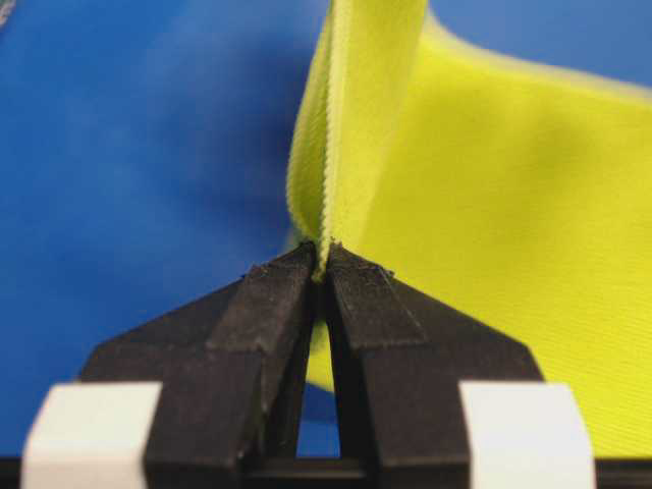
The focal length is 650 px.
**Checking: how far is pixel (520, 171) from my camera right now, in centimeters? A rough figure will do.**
~20 centimeters

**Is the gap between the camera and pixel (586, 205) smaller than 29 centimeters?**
Yes

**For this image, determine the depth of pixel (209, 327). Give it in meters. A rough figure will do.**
~0.09 meters

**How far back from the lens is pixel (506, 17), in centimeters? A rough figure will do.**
~21 centimeters

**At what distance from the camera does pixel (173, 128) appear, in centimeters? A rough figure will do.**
~22 centimeters

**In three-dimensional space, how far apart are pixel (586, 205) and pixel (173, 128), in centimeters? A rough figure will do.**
~13 centimeters

